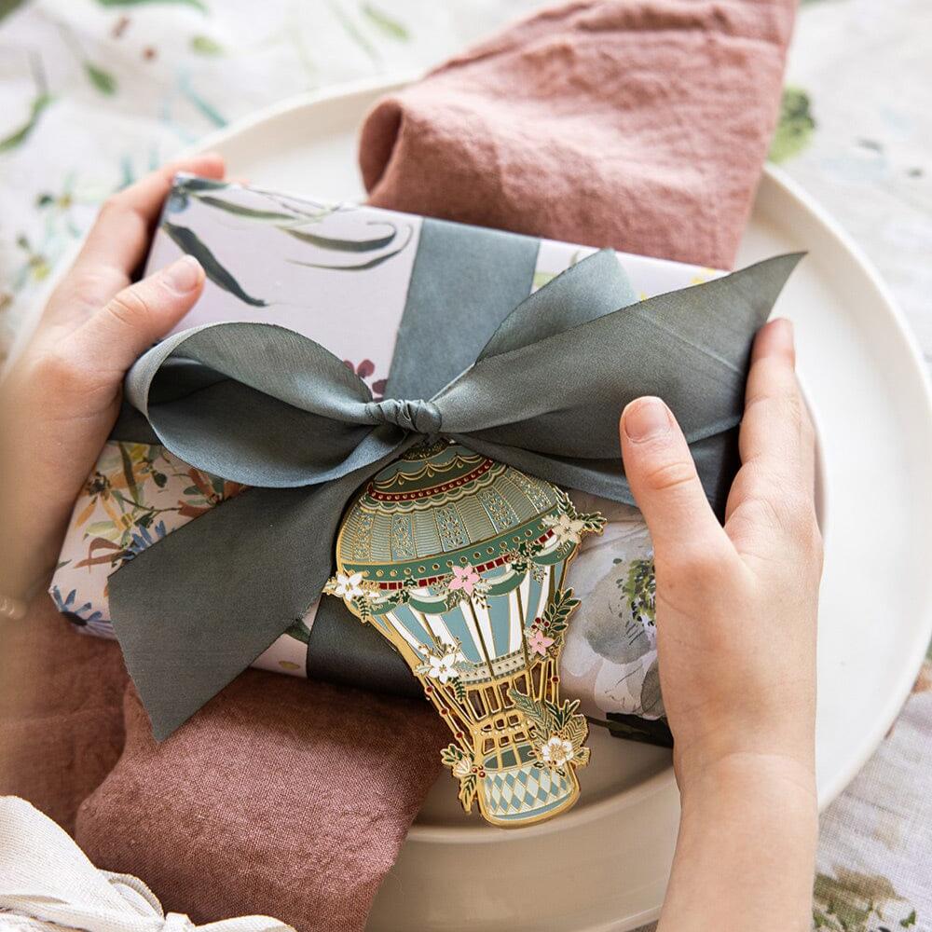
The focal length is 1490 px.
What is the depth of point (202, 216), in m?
0.486
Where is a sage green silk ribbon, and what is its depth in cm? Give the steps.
Location: (356, 434)
Edges: (109, 583), (799, 257)
Span in the image = √((799 - 109)² + (583 - 257)²) = 763 px
True span ≈ 22.7 cm
Depth = focal length × true span / span in the image = 1490 × 22.7 / 763 = 44.3 cm
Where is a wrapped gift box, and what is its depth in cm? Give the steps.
Location: (354, 325)
Edges: (149, 269), (652, 605)
Span in the image = √((652 - 149)² + (605 - 269)²) = 605 px
True span ≈ 19.1 cm
Depth = focal length × true span / span in the image = 1490 × 19.1 / 605 = 47.0 cm
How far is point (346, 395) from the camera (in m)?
0.449
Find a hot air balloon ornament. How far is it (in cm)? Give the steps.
Location: (475, 616)
Edges: (422, 445), (542, 817)
Span in the image = √((542 - 422)² + (817 - 445)²) = 391 px
True span ≈ 11.4 cm
Depth = focal length × true span / span in the image = 1490 × 11.4 / 391 = 43.4 cm
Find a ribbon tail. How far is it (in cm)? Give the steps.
Location: (618, 375)
Edges: (459, 439), (800, 257)
Span in the image = √((800 - 459)² + (439 - 257)²) = 387 px
True span ≈ 11.5 cm
Depth = focal length × true span / span in the image = 1490 × 11.5 / 387 = 44.3 cm
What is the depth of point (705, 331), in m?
0.451
